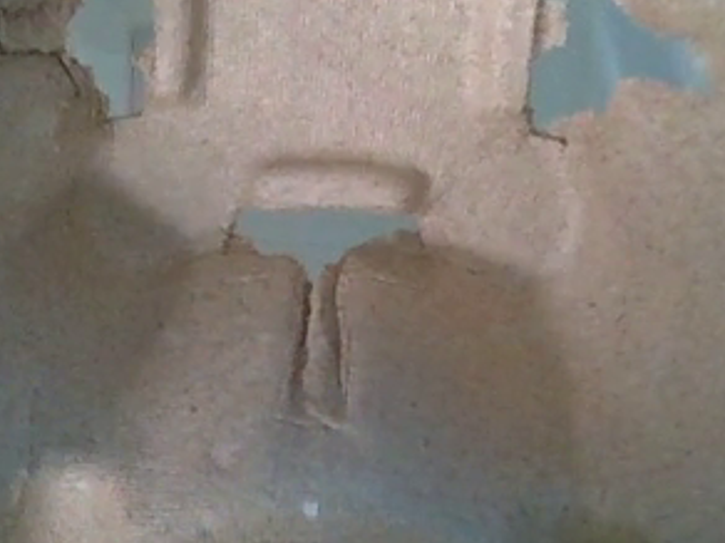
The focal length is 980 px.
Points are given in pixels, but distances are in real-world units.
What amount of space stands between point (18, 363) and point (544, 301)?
55mm

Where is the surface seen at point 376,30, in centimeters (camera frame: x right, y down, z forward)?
(0.1, -2.5, 10.2)

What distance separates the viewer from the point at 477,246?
109mm

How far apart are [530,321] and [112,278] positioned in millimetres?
45

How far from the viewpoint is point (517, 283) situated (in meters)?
0.11

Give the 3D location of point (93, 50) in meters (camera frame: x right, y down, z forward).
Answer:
(-0.029, -0.024, 0.106)

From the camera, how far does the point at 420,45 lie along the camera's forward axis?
0.337 ft

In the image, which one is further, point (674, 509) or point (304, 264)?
point (304, 264)

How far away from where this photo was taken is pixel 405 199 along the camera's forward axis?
10.7cm

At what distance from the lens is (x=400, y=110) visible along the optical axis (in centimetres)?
10.5

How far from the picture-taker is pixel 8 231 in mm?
92

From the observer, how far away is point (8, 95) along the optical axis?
3.45 inches

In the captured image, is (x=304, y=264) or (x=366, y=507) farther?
(x=304, y=264)

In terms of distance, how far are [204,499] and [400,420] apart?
2.0 cm

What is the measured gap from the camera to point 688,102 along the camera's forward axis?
0.299ft

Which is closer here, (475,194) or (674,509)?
(674,509)

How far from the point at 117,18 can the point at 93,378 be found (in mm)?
39

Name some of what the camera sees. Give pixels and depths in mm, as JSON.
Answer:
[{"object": "pulp cup carrier", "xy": [341, 224], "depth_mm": 110}]
